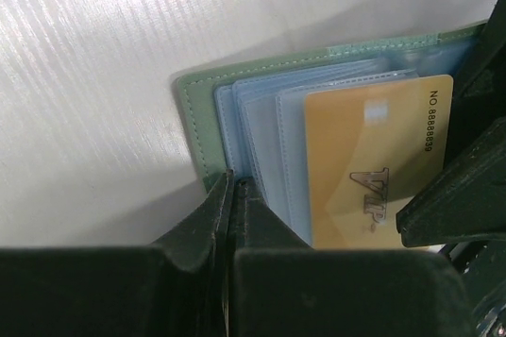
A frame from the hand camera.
<question>For the green cover at pixel [196, 86], the stationary target, which direction must the card be moved horizontally in the image?</question>
<answer>Left</answer>
<question>Will the fingertips stop short of the green cover at pixel [196, 86] if the gripper is pushed forward 1cm? Return a boolean.</question>
<answer>True</answer>
